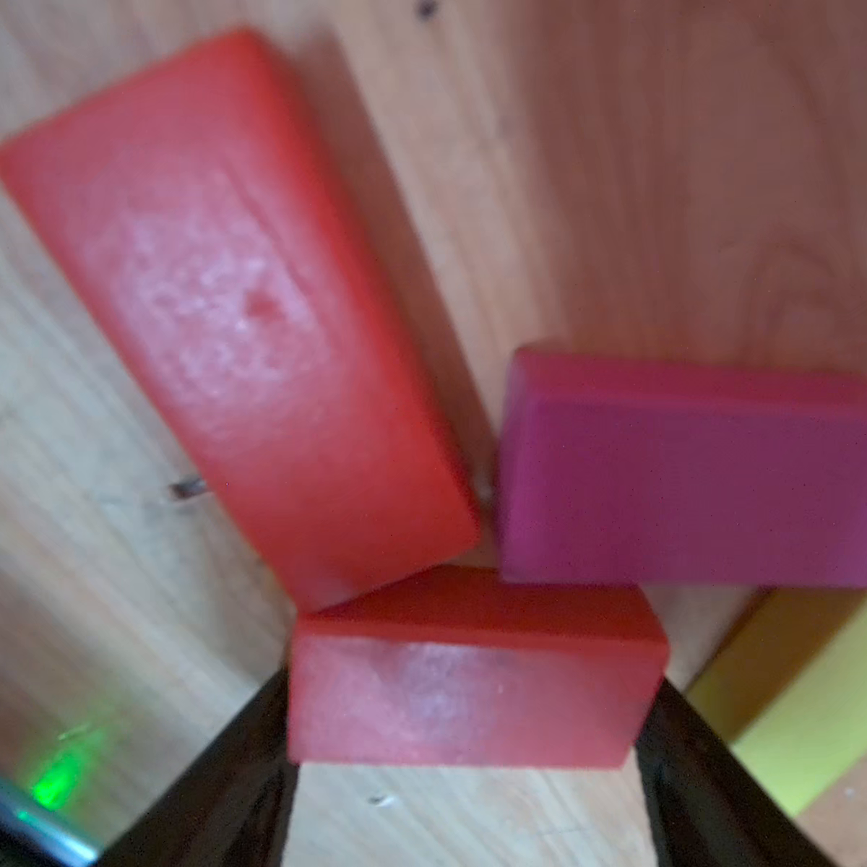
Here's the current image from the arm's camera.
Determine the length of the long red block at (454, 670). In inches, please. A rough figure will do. 2 in.
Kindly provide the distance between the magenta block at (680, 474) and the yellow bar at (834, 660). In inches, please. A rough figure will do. 2 in.
